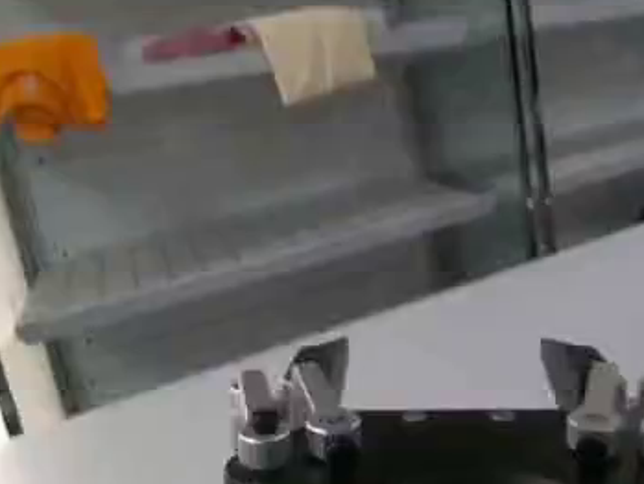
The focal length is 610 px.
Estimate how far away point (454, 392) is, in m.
0.456
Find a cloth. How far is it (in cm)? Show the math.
Position in the image: (35, 80)
Opposite edges: (27, 39), (49, 138)
Size in the image = sqrt((49 - 27)^2 + (138 - 39)^2) = 101 px
True size: about 15.0 cm
Depth = focal length * true size / size in the image = 610 * 15.0 / 101 = 90.6 cm
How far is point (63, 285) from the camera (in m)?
1.098
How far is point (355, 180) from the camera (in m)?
1.558
